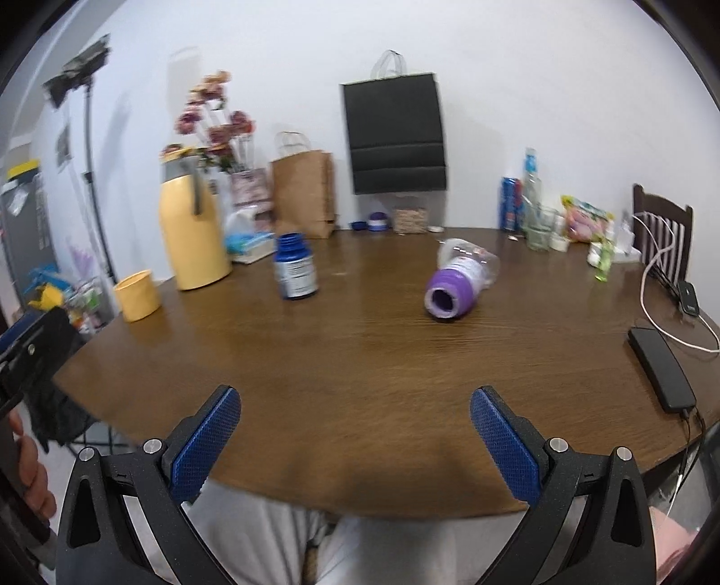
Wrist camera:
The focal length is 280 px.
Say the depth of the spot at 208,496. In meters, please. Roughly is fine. That's 0.27 m.
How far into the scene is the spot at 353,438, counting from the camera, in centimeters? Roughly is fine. 21 cm, roughly.
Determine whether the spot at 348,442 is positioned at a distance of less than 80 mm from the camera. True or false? False
